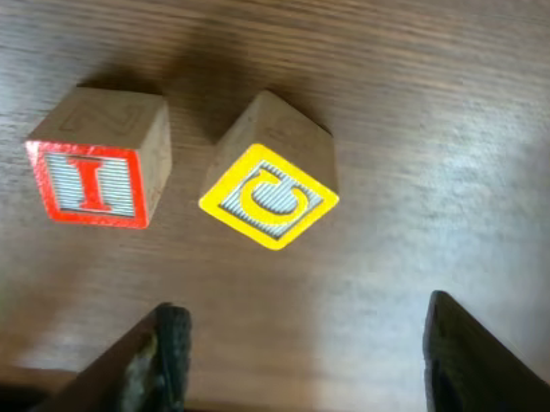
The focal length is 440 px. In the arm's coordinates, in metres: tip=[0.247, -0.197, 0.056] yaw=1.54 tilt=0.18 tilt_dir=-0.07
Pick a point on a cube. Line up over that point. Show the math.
Cube: at (271, 181)
Spot straight below the gripper: (290, 213)
Error right in the picture ≈ -0.005 m
Error up in the picture ≈ 0.011 m
Picture right, in the arm's axes = (cos(yaw), sin(yaw)) = (cos(1.54), sin(1.54)) = (0.031, 1.000)
Picture up, in the arm's axes = (-sin(yaw), cos(yaw)) = (-1.000, 0.031)
Move = error right * picture right + error up * picture up = -0.005 * (0.031, 1.000) + 0.011 * (-1.000, 0.031) = (-0.011, -0.005) m
New position = tip + move = (0.247, -0.197) + (-0.011, -0.005) = (0.236, -0.202) m
Distance to move = sqrt((-0.011)^2 + (-0.005)^2) = 0.012 m
Lined up to begin with (within 0.02 m)? 0.012 < 0.02, so yes
